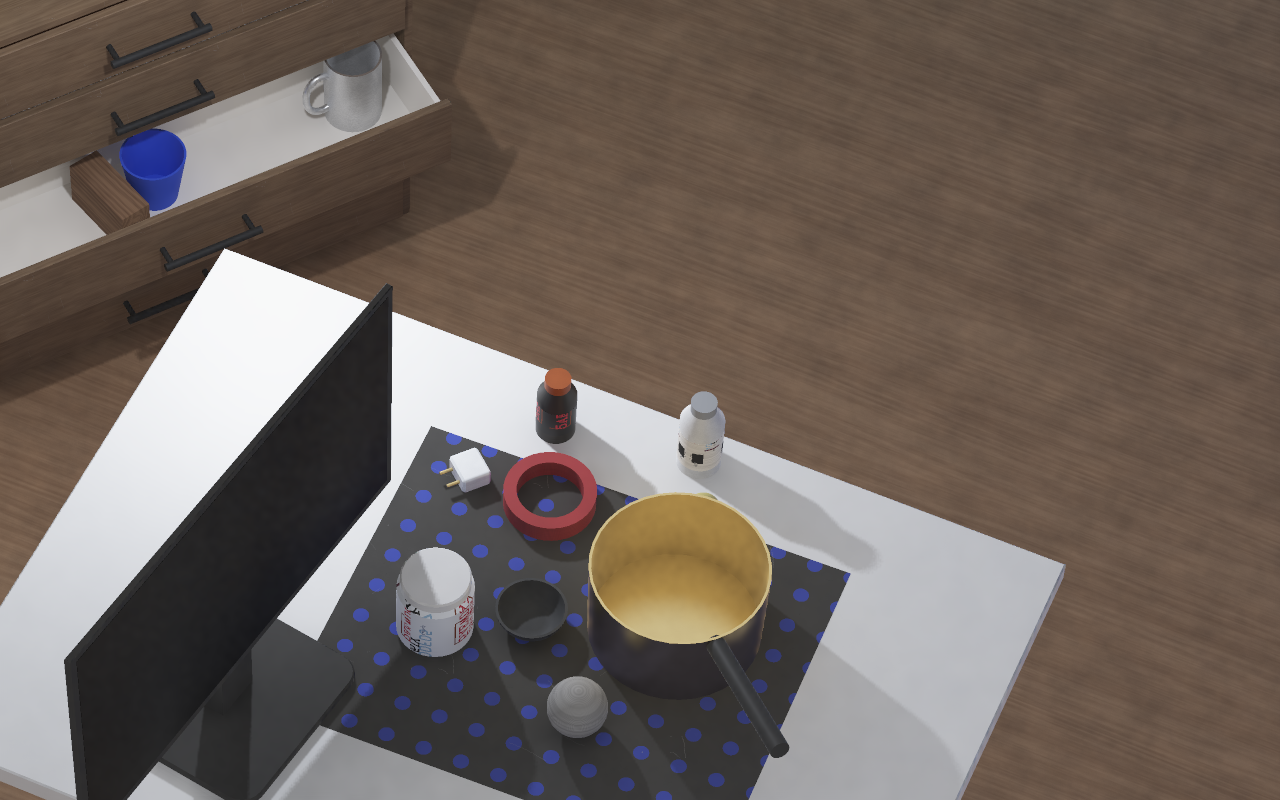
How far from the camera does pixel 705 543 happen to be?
5.249m

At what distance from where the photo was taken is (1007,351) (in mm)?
6539

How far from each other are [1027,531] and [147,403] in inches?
58.15

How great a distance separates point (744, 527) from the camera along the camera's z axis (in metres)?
5.182

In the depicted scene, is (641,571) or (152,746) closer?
(152,746)

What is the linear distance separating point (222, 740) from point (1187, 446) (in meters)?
1.840

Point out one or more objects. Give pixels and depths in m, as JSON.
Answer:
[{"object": "bowl", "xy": [531, 609], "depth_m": 5.222}, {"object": "ball", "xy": [577, 707], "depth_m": 5.080}]

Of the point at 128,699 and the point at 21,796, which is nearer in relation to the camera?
the point at 128,699

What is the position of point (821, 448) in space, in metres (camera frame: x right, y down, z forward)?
(0.247, 0.066, 6.426)

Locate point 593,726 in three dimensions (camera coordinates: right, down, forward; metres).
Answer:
(-0.050, 0.352, 5.093)

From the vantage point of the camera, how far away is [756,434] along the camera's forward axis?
21.110 feet

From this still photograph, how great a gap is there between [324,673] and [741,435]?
4.563ft

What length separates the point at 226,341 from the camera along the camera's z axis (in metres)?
5.427

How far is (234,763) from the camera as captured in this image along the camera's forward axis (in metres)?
5.078

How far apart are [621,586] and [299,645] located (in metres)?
0.365

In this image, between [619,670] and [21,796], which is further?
[21,796]

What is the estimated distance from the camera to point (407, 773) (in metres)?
5.093

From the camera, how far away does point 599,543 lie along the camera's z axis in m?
5.164
